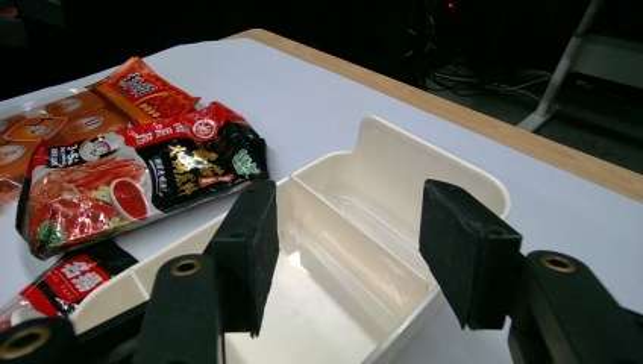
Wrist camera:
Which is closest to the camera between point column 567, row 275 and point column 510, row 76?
point column 567, row 275

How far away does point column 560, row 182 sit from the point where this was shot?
32.1 centimeters

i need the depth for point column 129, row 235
28.9 centimeters

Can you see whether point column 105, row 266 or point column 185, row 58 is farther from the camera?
point column 185, row 58

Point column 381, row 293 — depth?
23.0 centimeters

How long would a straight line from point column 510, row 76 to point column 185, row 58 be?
185.6 centimeters

